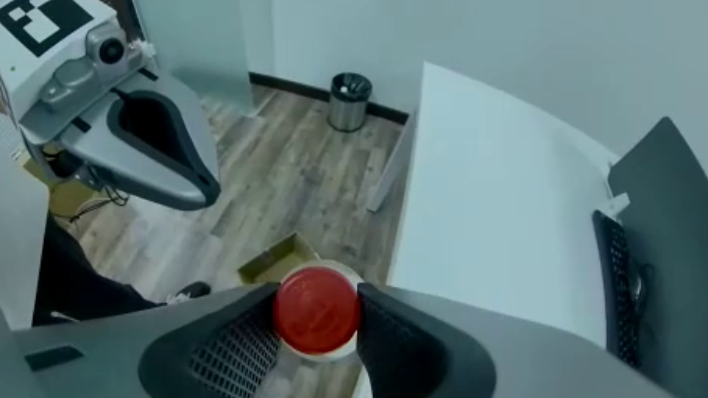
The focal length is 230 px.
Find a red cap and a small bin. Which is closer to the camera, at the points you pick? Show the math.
Red cap: at (317, 308), depth ≈ 8.3 cm
Small bin: at (351, 89), depth ≈ 140.4 cm
Depths: 8.3 < 140.4
Closer: red cap
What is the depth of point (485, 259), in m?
0.300
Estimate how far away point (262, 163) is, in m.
1.305
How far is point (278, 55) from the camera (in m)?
1.505
